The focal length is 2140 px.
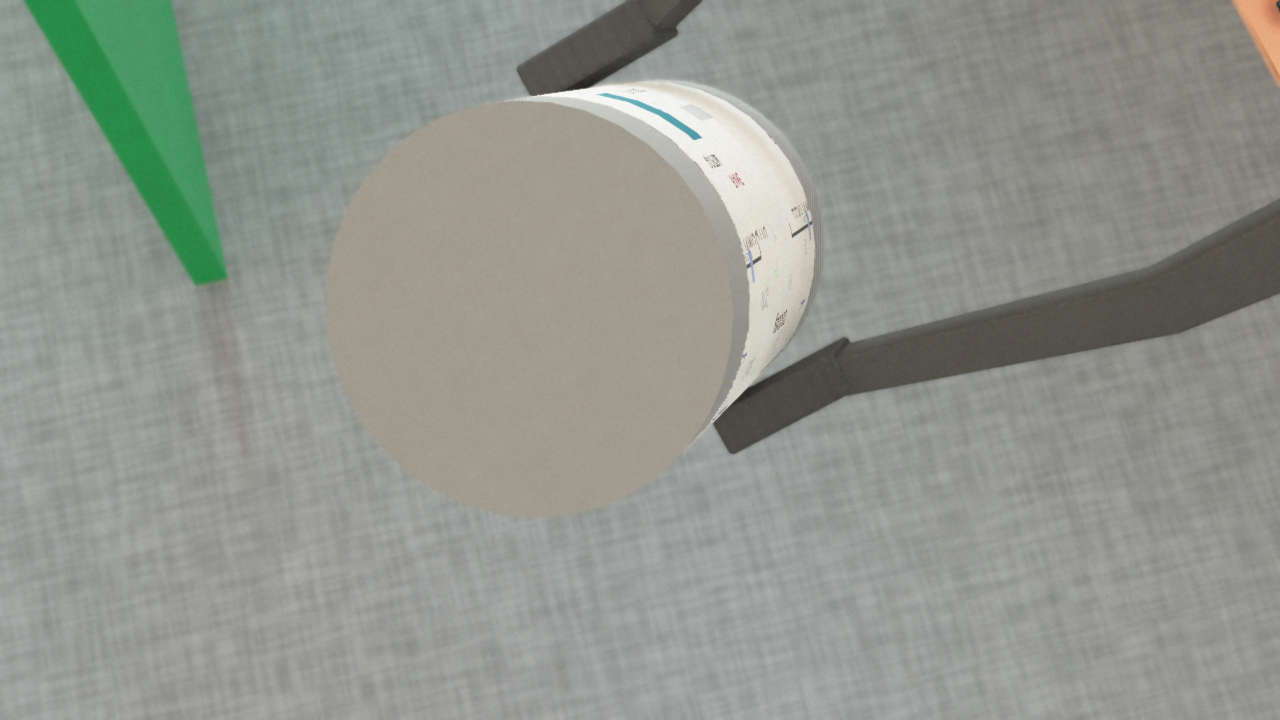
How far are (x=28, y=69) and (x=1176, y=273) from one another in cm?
108.4

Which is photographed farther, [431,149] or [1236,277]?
[1236,277]

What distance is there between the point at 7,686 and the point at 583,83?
92.7cm

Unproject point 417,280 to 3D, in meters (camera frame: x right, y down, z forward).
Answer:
(-0.033, -0.012, 0.316)

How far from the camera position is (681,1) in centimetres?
36.5

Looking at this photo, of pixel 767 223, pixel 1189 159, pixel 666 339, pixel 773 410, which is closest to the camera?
pixel 666 339

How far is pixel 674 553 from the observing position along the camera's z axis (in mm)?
1228

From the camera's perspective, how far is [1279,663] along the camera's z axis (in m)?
1.209

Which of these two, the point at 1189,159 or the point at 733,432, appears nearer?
the point at 733,432

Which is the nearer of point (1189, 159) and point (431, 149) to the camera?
point (431, 149)

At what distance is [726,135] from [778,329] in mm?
33

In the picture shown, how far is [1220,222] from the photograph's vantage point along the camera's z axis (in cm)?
128.8

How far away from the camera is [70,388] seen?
125.7 centimetres

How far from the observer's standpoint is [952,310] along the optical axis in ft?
4.171

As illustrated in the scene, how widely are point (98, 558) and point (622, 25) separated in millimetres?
930

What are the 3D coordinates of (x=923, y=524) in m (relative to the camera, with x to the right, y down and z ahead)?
(0.163, 0.095, 1.233)

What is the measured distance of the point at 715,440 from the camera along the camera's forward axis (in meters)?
1.248

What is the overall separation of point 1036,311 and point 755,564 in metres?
0.877

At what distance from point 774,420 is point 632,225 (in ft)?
0.241

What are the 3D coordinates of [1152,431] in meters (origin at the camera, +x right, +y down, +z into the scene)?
(0.299, 0.042, 1.249)

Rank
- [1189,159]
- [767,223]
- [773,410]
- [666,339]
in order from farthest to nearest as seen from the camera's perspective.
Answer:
1. [1189,159]
2. [773,410]
3. [767,223]
4. [666,339]

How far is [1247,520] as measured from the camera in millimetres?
1234

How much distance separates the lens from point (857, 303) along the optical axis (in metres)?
1.273
